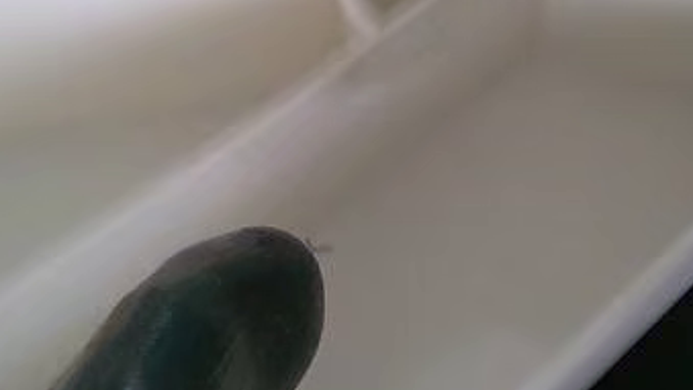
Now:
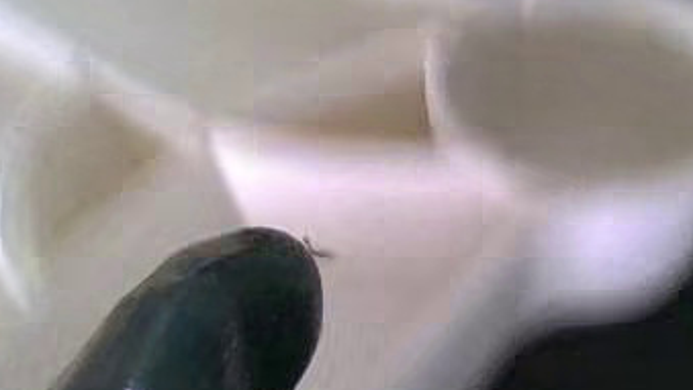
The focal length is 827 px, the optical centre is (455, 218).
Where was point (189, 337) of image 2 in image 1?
on the gripper
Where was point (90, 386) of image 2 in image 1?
on the gripper
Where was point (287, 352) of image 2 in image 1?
on the gripper
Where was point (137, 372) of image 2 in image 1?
on the gripper
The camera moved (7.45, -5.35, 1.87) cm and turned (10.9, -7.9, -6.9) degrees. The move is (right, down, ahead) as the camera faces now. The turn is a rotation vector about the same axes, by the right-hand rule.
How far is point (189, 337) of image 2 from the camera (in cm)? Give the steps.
Match in image 1: it moves with the camera, so can't triangulate
Estimated depth: about 7.0 cm
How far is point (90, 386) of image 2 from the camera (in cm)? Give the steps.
Match in image 1: it moves with the camera, so can't triangulate
Estimated depth: about 6.4 cm
